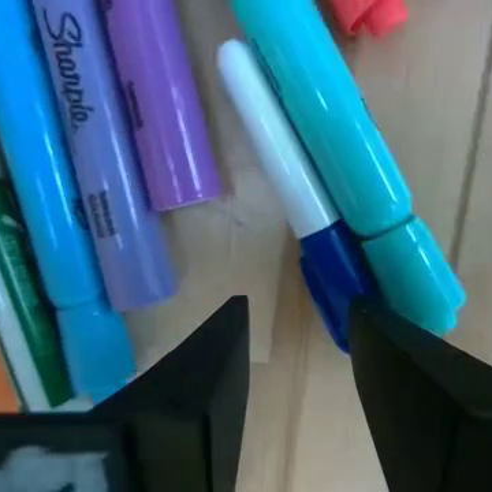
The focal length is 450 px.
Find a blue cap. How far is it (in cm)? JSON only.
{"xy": [99, 354], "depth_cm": 11.7}
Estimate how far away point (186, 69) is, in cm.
10.7
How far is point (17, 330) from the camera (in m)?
0.116
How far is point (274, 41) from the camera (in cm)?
10.0
